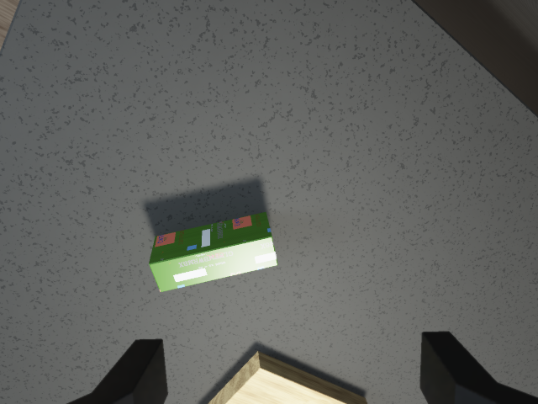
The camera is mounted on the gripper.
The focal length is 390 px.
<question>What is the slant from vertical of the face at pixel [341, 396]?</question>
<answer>Roughly 1°.</answer>
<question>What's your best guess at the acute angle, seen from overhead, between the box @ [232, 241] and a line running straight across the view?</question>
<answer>Roughly 10°.</answer>
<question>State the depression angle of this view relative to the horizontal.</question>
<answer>Roughly 62°.</answer>
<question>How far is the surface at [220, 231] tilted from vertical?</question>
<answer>Roughly 0°.</answer>
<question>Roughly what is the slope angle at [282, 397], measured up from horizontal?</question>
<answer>Roughly 0°.</answer>
